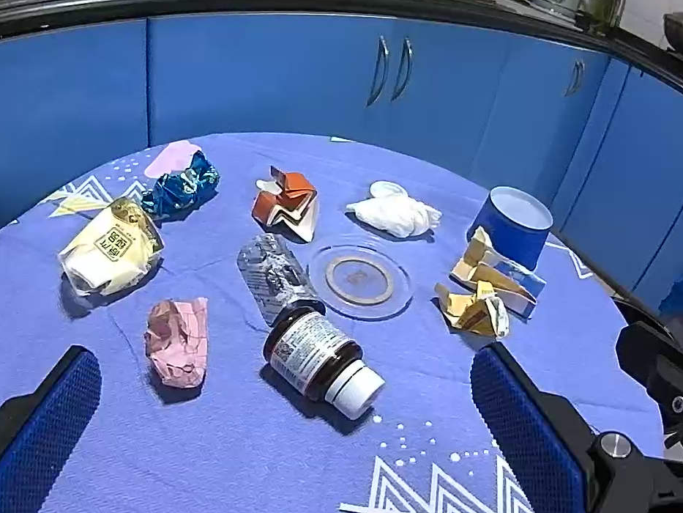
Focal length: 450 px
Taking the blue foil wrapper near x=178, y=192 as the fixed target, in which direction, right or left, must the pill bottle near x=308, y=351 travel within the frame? Left.
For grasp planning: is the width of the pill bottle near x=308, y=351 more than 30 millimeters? Yes.
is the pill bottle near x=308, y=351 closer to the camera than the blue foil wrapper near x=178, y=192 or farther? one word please Closer.
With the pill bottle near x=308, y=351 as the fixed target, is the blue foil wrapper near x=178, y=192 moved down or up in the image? Down.
